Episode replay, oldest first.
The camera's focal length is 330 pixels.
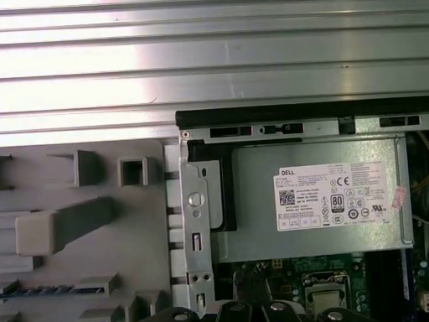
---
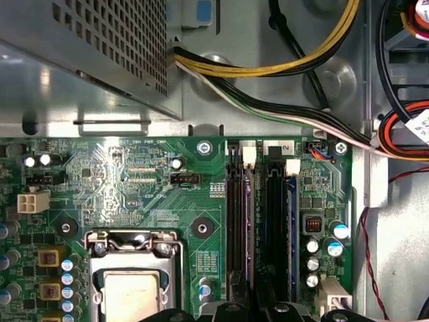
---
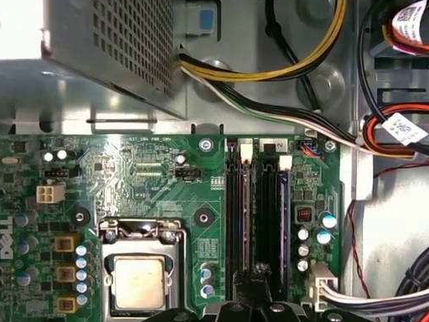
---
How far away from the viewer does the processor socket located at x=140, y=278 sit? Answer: 0.197m
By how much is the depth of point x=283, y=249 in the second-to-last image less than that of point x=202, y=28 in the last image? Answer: 0.042m
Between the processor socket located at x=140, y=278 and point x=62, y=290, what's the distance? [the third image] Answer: 0.051m
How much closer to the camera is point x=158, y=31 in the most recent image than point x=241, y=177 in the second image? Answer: 0.027m
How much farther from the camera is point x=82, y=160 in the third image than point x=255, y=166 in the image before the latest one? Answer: 0.036m
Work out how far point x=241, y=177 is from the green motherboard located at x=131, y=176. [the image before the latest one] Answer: 0.061m
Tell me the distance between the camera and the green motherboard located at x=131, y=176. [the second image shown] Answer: 0.182m
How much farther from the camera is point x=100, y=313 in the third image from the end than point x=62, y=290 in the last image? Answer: 0.159m
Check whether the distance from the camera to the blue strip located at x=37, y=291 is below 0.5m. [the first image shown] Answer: yes
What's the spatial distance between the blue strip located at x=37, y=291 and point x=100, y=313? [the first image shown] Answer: 0.073m
